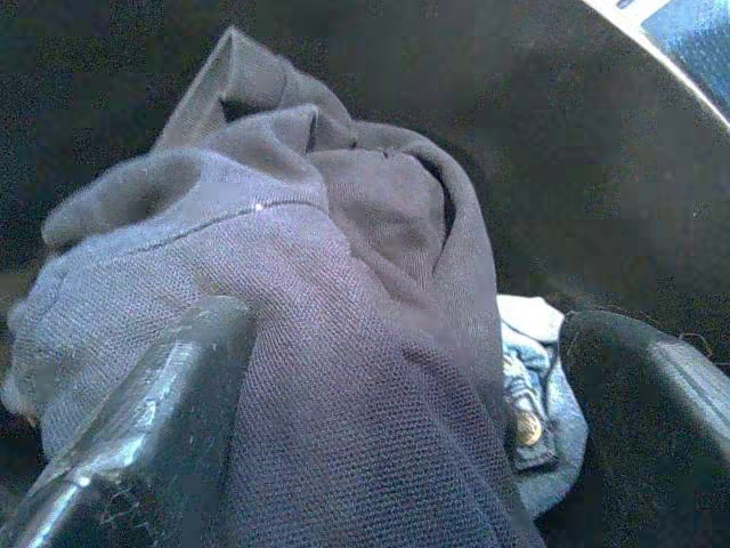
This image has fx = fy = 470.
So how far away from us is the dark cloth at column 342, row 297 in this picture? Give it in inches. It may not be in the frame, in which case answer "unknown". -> 4.4
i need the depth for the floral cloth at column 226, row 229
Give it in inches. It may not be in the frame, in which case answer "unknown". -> unknown
